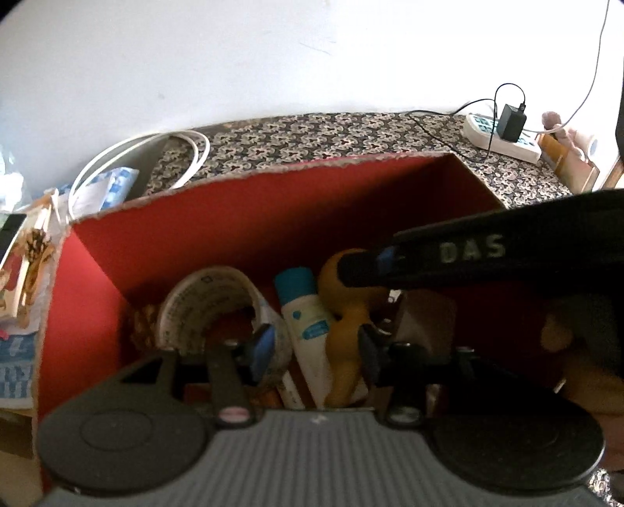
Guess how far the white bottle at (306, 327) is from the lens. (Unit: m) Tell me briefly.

Close to 0.216 meters.

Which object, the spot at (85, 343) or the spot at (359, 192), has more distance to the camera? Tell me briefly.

Probably the spot at (359, 192).

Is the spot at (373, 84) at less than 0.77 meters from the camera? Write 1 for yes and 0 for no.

1

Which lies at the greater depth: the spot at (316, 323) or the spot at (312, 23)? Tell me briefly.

Farther: the spot at (312, 23)

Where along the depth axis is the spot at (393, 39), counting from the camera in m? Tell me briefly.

Depth: 0.402 meters.

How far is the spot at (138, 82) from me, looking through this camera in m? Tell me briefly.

I'd estimate 0.354 meters.

